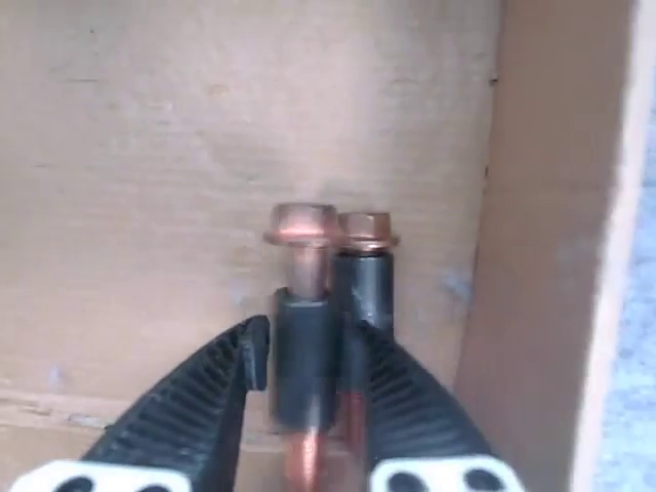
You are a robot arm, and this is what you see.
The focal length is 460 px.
[request] Estimate how far from the lens the finished neighbour at (x=366, y=292) is. Answer in cm. A rough figure will do. Format: JSON
[reply] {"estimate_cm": 12}
[request] Quick sanity check: pixel (x=226, y=133) more than 10 cm out from the camera? Format: JSON
[reply] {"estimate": true}
[request] The finished neighbour at (x=366, y=292) from pixel (x=347, y=130), distance? Answer in cm. A rough figure will do. Format: JSON
[reply] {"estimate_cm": 5}
[request] Could you estimate how far pixel (x=347, y=130) is from the camera? Answer in cm. A rough figure will do. Format: JSON
[reply] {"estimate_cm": 15}
[request] What depth would a depth sensor at the camera report for pixel (x=211, y=32)? Answer in cm. A rough figure will do. Format: JSON
[reply] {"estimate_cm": 15}
[request] Tell me the distance from the viewpoint to pixel (x=188, y=228). Answer in cm. A rough figure will do. Format: JSON
[reply] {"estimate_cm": 15}
